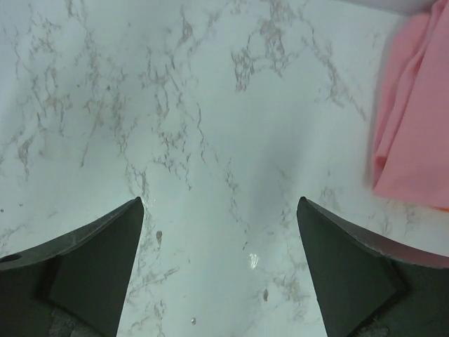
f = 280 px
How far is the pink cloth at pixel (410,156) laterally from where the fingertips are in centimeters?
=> right: 18.7
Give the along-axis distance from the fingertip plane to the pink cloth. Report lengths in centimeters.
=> 10.1
